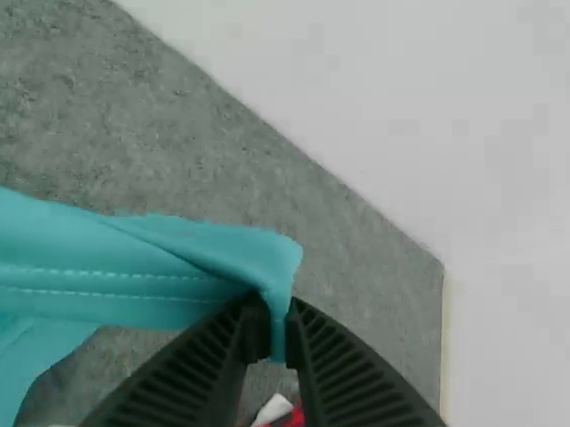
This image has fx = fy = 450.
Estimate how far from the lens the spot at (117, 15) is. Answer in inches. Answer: About 15.0 in.
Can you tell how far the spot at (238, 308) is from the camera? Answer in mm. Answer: About 120 mm.
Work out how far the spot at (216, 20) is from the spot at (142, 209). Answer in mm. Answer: About 171 mm.
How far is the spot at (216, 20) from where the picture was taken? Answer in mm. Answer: About 385 mm.
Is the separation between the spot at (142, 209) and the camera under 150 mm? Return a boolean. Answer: False
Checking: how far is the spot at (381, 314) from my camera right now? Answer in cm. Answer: About 50.1 cm.
